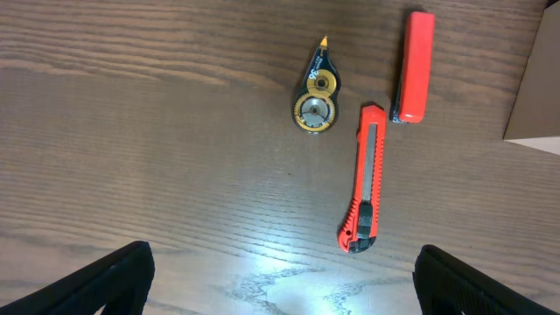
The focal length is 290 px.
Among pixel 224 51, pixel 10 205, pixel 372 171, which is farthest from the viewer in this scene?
pixel 10 205

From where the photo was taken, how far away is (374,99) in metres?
0.291

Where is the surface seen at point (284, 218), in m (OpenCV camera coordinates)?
(0.002, 0.063, 0.299)

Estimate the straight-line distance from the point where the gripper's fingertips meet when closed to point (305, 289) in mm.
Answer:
230

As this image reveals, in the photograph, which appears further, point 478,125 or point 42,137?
point 42,137

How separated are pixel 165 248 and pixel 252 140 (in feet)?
0.501

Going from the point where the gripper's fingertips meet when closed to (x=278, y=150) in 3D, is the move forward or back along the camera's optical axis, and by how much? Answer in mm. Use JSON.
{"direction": "forward", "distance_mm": 204}

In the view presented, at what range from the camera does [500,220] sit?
28.2 centimetres

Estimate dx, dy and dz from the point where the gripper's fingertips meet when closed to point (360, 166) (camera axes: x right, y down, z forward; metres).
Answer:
(0.078, -0.025, 0.188)

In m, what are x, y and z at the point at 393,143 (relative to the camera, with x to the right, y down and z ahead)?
(0.113, -0.015, 0.290)

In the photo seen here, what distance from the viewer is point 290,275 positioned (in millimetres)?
300

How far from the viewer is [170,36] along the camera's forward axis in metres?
0.308

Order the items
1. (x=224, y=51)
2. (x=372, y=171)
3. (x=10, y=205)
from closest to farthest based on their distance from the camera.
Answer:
1. (x=372, y=171)
2. (x=224, y=51)
3. (x=10, y=205)

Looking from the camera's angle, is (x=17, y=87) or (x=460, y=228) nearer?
(x=460, y=228)

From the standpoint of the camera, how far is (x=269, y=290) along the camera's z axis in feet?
0.989

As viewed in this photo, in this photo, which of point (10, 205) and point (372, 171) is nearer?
point (372, 171)

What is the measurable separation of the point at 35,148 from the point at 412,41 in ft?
1.362

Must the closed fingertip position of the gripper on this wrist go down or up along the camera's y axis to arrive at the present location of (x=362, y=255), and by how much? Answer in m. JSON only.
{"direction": "down", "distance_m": 0.068}

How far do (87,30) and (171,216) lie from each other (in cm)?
23.0

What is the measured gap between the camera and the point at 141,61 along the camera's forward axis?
311 millimetres

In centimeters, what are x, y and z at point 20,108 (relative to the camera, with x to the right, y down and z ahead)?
(-30.0, -5.7, 32.2)

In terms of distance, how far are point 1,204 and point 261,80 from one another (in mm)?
332

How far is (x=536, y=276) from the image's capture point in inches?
11.00

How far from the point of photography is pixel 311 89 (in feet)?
0.924

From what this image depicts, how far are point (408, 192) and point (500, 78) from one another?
14.6 centimetres

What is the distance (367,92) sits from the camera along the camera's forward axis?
29.1 centimetres

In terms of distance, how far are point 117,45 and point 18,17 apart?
0.124 m
